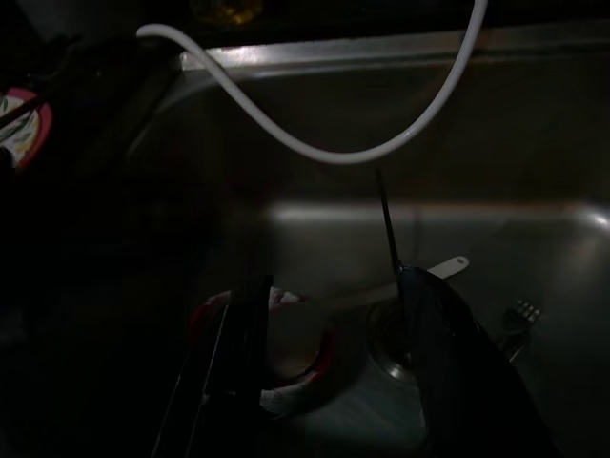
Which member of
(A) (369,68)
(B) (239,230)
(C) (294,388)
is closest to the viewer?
(C) (294,388)

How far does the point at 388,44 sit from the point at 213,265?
0.289 meters

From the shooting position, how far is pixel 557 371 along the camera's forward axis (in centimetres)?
33.9

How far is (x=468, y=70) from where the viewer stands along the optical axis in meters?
0.342

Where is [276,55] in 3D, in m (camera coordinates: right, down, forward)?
(-0.026, -0.161, 0.373)

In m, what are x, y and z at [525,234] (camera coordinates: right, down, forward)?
(0.245, 0.014, 0.423)

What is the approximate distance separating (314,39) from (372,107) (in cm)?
8.5

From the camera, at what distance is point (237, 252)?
1.492ft

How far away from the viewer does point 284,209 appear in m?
0.473

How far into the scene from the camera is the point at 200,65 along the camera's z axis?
38.3 cm

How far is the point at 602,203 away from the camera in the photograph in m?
0.401

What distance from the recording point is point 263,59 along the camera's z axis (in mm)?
375

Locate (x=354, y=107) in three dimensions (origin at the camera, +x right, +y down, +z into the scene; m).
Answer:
(0.050, -0.115, 0.386)

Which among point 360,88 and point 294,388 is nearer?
point 294,388

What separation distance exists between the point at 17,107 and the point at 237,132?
185 mm

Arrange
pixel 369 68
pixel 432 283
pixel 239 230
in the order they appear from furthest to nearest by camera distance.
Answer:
1. pixel 239 230
2. pixel 369 68
3. pixel 432 283

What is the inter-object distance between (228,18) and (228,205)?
0.646 feet

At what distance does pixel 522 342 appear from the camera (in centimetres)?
36.1

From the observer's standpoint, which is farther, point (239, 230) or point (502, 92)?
point (239, 230)

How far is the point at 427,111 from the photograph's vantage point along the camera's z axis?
355 millimetres

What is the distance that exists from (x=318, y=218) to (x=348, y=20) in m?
0.215

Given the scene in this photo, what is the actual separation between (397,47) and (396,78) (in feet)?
0.089

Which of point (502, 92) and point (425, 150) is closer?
point (502, 92)
